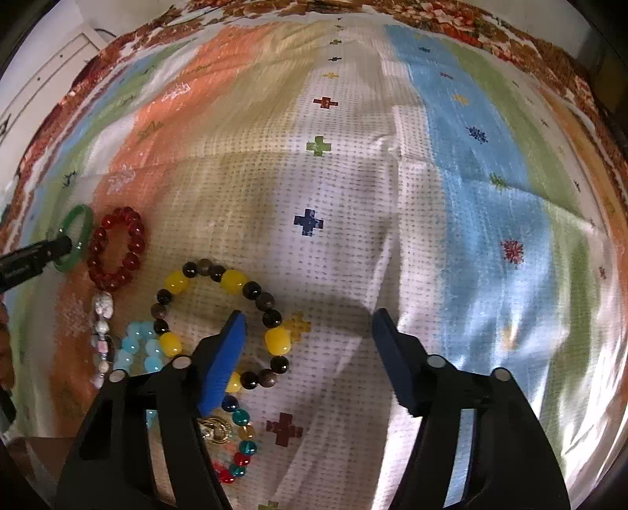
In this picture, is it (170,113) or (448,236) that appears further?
(170,113)

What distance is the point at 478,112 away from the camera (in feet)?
0.57

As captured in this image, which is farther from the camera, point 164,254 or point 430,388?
point 164,254

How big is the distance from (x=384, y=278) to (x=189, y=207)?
13.3cm

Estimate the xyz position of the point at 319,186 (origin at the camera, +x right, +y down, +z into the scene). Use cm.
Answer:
(0.4, -4.3, 14.3)

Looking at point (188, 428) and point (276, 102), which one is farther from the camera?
point (276, 102)

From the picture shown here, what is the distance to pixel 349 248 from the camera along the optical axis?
13.1 cm

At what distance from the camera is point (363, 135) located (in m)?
0.15

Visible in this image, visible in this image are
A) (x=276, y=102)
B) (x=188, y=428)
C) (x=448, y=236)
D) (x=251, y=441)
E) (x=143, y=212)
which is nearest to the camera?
(x=188, y=428)

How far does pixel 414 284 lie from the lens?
123 millimetres

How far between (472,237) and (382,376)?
0.10m

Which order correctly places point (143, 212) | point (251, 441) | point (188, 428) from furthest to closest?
point (143, 212) > point (251, 441) > point (188, 428)

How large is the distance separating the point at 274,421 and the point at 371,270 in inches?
3.78

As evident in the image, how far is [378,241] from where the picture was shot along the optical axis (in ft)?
0.43

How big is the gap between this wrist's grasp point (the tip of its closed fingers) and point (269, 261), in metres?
0.04

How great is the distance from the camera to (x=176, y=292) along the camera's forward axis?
0.12 meters

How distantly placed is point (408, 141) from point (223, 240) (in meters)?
0.14

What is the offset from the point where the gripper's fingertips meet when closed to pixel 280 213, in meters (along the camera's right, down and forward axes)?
(-0.020, -0.062, 0.010)

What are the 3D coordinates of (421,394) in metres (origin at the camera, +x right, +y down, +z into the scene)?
(0.034, 0.044, 0.062)

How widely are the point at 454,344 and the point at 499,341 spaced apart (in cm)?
3.7

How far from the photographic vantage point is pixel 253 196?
0.14 metres

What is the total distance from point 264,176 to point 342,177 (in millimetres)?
50

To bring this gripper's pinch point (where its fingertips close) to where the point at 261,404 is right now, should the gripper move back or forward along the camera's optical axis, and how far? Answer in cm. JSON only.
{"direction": "back", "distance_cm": 2.4}

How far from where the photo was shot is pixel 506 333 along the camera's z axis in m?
0.11

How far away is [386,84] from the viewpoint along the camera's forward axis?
0.18 meters

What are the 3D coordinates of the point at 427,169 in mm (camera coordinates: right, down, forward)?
(78, -60, 144)

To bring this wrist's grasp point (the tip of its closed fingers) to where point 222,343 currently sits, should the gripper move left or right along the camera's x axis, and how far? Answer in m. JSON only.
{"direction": "left", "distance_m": 0.037}
